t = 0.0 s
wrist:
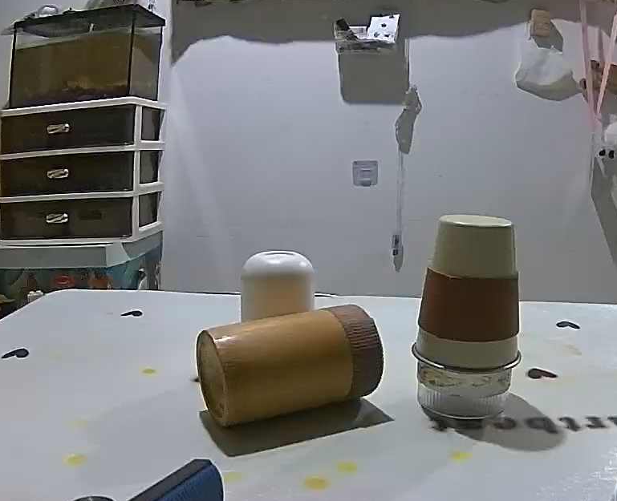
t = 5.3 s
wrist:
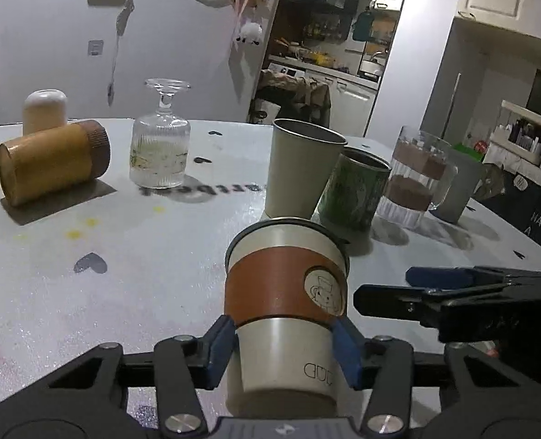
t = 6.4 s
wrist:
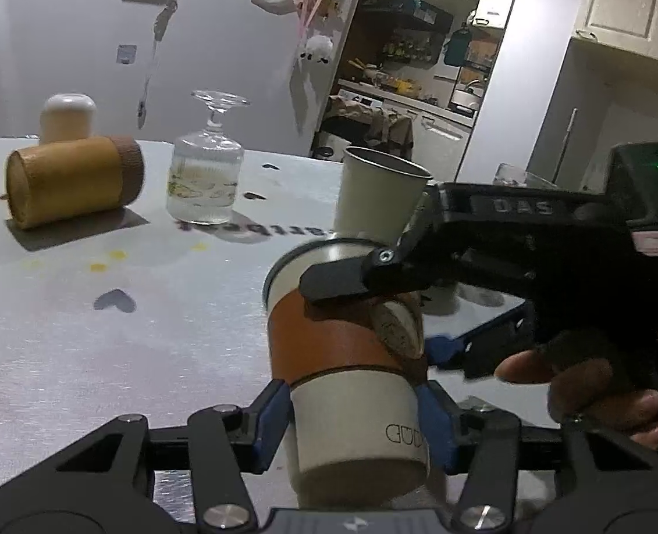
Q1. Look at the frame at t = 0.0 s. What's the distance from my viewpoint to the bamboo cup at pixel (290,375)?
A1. 39.3 centimetres

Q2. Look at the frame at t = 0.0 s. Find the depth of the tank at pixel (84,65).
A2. 114.5 centimetres

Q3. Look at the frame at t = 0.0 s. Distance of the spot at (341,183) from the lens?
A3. 131.1 centimetres

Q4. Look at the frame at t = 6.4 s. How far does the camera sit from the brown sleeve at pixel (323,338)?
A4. 15.4 centimetres

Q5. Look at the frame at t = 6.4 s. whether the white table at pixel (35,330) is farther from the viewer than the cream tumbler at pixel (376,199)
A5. no

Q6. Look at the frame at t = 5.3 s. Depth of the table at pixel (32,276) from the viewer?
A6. 21.3 centimetres

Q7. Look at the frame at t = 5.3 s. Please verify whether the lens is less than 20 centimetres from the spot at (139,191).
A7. no

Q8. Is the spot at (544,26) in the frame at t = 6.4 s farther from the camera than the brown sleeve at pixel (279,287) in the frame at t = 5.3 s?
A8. yes

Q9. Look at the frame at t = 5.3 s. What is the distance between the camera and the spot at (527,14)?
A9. 108.8 centimetres

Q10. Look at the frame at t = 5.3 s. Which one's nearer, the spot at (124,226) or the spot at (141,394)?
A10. the spot at (141,394)

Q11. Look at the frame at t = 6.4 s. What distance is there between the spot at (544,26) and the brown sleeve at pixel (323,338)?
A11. 218.0 centimetres

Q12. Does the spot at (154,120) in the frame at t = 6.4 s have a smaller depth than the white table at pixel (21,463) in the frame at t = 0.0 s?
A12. no

